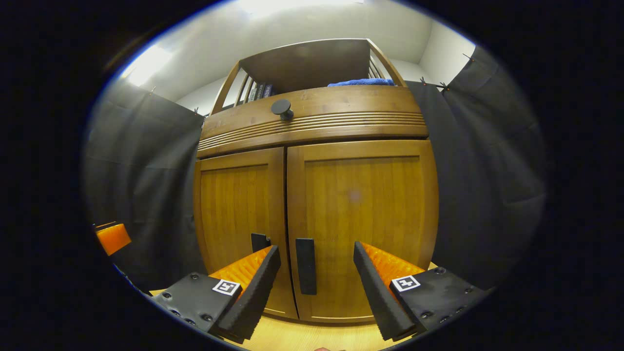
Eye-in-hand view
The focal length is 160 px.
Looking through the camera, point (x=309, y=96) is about 303 millimetres away.
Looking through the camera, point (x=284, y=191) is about 290 millimetres away.
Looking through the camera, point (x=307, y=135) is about 281 millimetres away.
